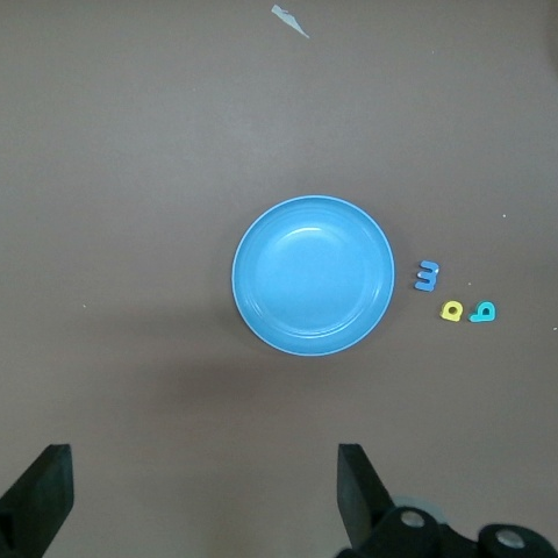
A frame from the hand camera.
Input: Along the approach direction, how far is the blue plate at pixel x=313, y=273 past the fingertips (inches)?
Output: 16.0in forward.
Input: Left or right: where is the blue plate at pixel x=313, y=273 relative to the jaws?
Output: From what I can see, right.
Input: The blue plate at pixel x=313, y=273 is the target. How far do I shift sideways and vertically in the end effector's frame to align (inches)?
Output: Go 4.2in right and 1.6in up.
